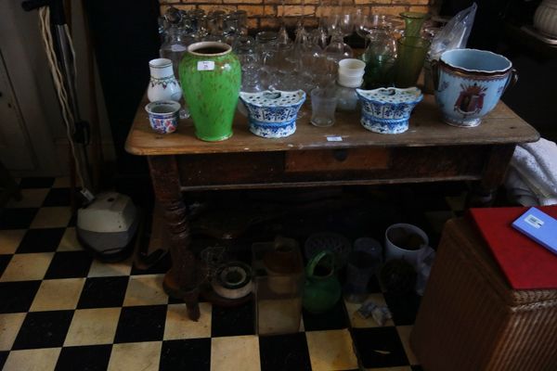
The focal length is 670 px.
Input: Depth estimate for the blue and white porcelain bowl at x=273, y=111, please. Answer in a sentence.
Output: The blue and white porcelain bowl at x=273, y=111 lies at roughly 2.12 m from the camera.
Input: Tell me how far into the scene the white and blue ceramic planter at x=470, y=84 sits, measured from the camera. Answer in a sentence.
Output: The white and blue ceramic planter at x=470, y=84 sits 2.15 m from the camera.
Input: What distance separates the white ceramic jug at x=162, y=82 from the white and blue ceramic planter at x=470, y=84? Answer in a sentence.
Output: The white ceramic jug at x=162, y=82 and the white and blue ceramic planter at x=470, y=84 are 1.01 m apart.
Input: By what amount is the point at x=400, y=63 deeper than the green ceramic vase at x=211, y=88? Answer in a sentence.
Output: The depth of the point at x=400, y=63 exceeds that of the green ceramic vase at x=211, y=88 by 0.37 m.
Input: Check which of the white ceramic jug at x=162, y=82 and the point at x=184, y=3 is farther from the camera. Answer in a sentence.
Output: Comparing how far the white ceramic jug at x=162, y=82 and the point at x=184, y=3 are from the camera, the farther is the point at x=184, y=3.
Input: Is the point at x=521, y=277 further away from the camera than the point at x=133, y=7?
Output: no
